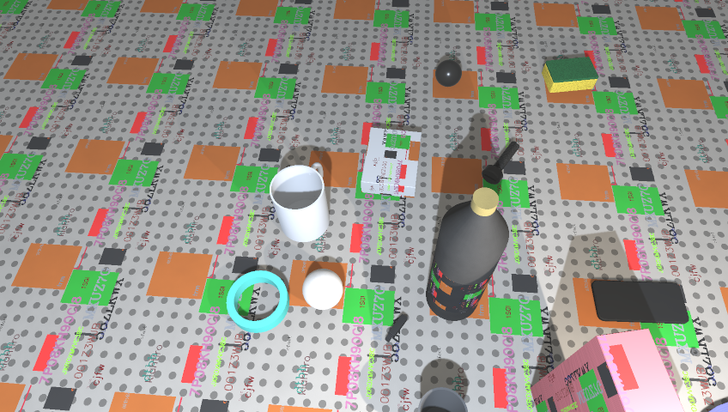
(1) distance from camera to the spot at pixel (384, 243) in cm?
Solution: 90.5
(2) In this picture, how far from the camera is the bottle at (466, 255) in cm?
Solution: 62.8
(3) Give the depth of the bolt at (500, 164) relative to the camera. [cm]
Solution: 95.5
